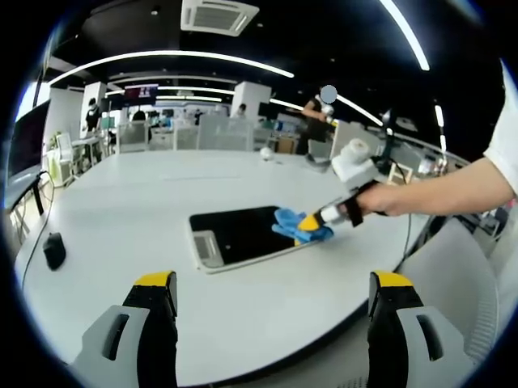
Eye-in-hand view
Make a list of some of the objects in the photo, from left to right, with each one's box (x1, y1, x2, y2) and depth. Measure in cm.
- gray office chair: [117, 120, 149, 153], 148.1 cm
- black monitor: [163, 109, 174, 118], 486.6 cm
- gray office chair: [197, 115, 253, 151], 115.4 cm
- black monitor: [258, 103, 280, 120], 391.2 cm
- gray office chair: [308, 140, 333, 159], 161.7 cm
- white ceiling air conditioner: [396, 117, 418, 132], 311.1 cm

